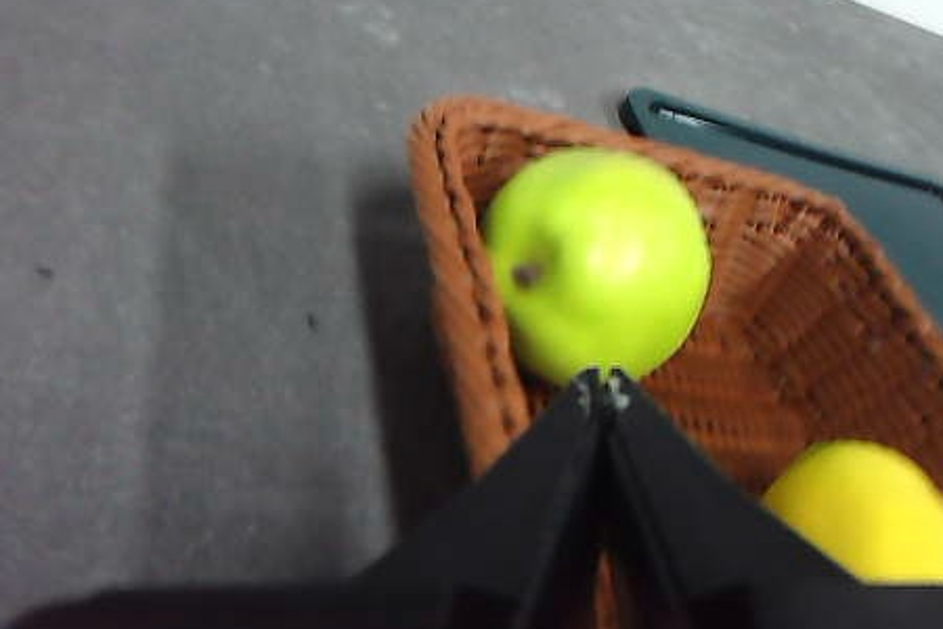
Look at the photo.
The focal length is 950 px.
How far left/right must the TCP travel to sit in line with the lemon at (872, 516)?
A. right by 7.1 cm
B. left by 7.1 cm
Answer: A.
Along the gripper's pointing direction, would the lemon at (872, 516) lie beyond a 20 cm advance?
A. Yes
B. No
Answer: B.
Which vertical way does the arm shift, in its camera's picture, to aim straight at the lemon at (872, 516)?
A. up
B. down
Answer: B.
